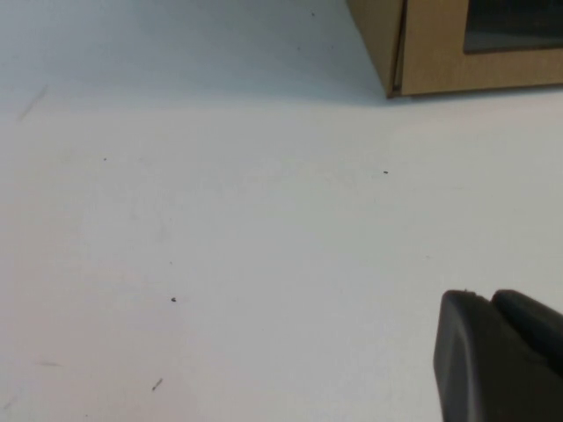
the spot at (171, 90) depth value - 48 centimetres
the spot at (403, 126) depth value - 42 centimetres
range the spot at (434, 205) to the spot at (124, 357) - 21 centimetres
